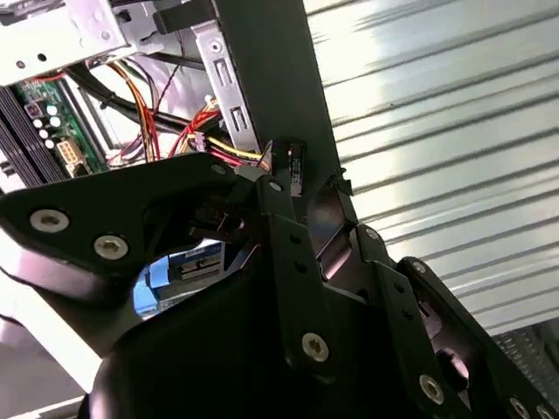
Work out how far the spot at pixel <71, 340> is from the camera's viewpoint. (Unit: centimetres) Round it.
6
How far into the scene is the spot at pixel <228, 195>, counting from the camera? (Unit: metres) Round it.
0.11
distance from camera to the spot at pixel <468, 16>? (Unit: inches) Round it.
12
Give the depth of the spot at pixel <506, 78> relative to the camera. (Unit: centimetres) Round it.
34
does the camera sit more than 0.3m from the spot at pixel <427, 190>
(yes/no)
yes
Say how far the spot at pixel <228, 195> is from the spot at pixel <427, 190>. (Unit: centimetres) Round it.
33
